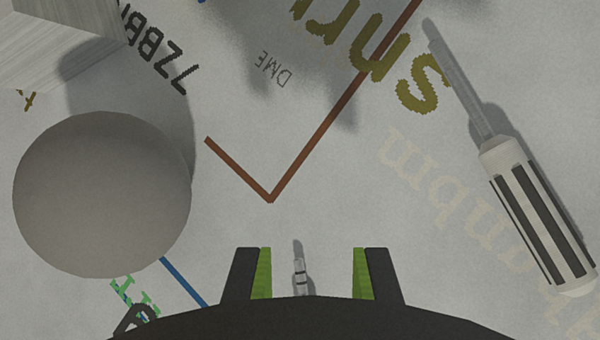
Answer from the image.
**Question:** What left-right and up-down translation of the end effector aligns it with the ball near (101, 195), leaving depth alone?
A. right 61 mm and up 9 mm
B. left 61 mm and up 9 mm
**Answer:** B. left 61 mm and up 9 mm

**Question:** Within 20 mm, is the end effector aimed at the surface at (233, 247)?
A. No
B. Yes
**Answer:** A. No

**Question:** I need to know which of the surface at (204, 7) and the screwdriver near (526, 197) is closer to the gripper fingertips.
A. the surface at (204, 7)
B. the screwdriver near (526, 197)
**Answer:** B. the screwdriver near (526, 197)

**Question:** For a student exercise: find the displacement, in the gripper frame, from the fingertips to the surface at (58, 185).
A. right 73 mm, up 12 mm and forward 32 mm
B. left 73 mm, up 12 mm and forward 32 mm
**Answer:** B. left 73 mm, up 12 mm and forward 32 mm

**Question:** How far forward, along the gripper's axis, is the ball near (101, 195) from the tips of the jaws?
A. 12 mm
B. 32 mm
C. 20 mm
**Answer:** B. 32 mm

